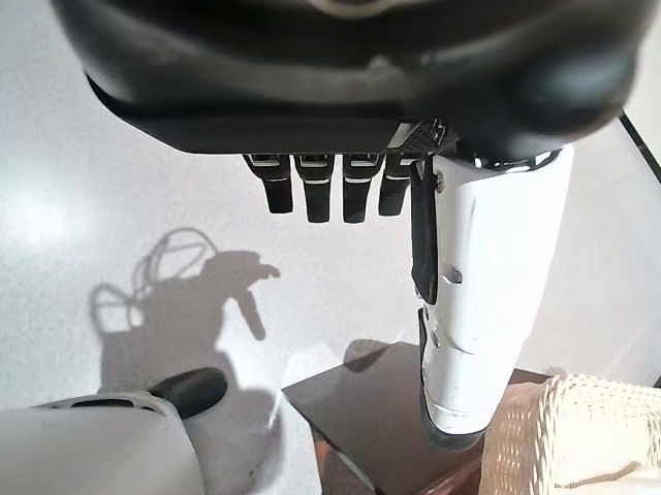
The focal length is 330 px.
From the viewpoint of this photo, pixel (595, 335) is 848mm away.
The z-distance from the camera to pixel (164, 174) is 583mm.
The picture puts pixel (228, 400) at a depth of 536mm.
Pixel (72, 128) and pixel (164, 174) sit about 153mm from each other.
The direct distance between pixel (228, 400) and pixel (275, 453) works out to 116mm.
